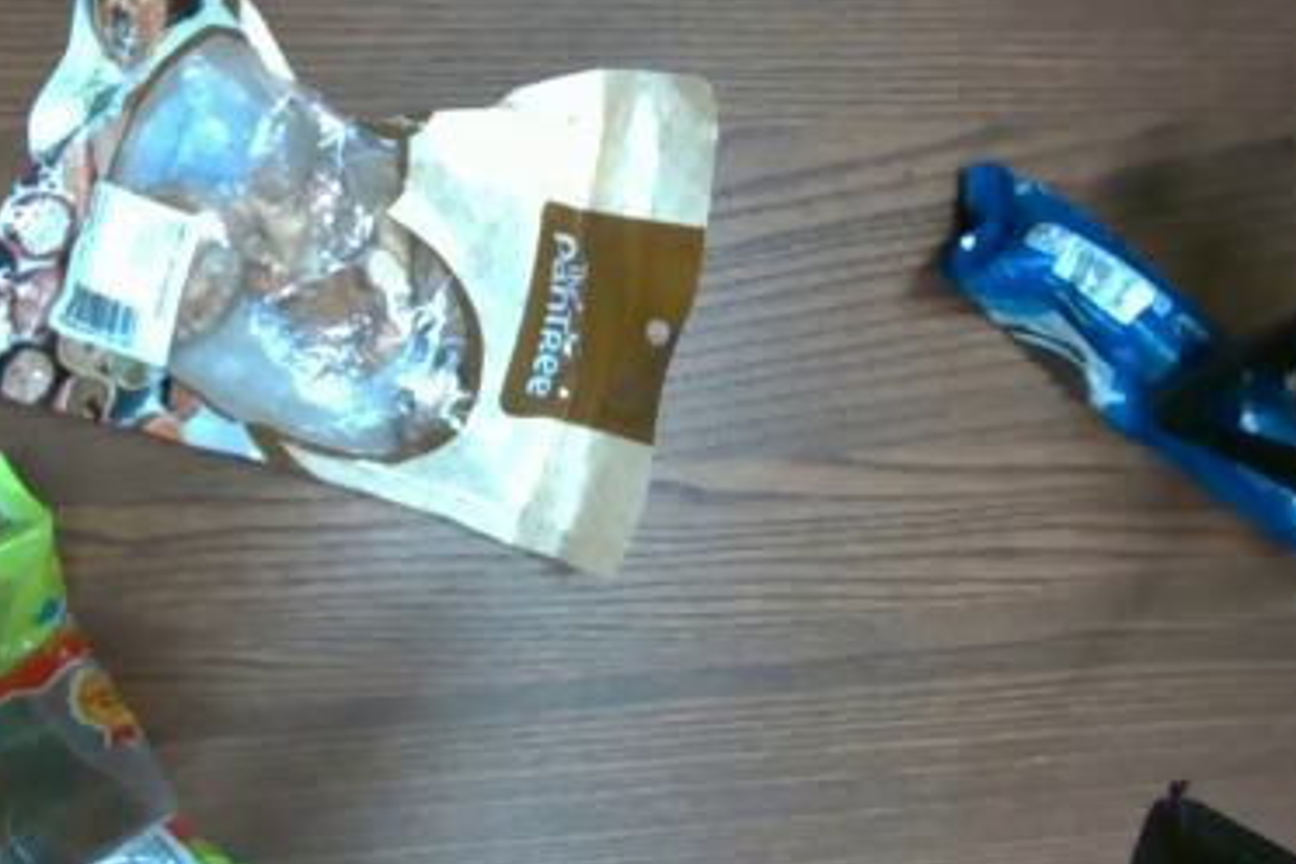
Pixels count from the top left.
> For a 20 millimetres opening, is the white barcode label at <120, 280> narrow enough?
No.
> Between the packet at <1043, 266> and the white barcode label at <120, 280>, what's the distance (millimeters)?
Approx. 306 millimetres.
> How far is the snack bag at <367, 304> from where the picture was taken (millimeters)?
Approx. 356 millimetres.
